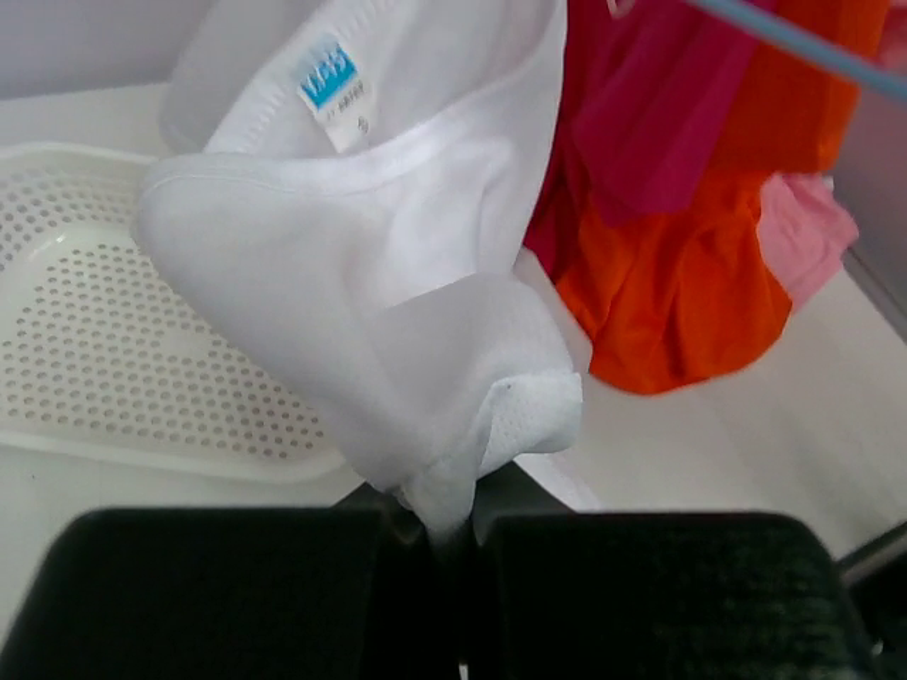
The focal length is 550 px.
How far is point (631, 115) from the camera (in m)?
0.381
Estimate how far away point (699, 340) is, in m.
0.531
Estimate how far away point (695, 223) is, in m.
0.518
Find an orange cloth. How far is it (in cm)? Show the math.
Pixel: (675, 298)
Edge pixels: (572, 311), (763, 262)
Size in pixels = √((763 − 572)² + (311 − 262)²) = 197 px
Actual size ≈ 20.2 cm
Distance = focal length × actual size ÷ size in pixels = 550 × 20.2 ÷ 197 = 56.4 cm
